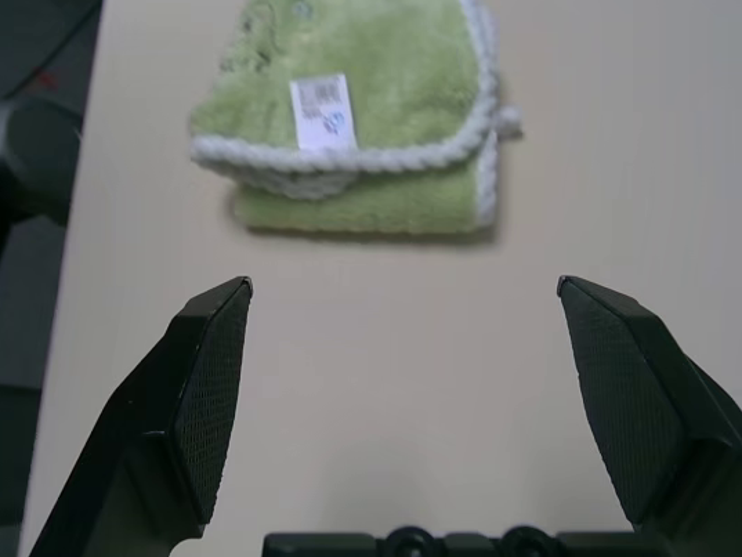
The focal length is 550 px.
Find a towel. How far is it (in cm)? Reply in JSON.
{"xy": [384, 33], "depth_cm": 27.9}
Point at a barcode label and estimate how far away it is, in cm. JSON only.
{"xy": [322, 112], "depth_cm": 25.4}
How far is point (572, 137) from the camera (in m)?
0.269
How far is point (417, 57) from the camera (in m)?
0.270
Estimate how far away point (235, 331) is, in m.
0.117
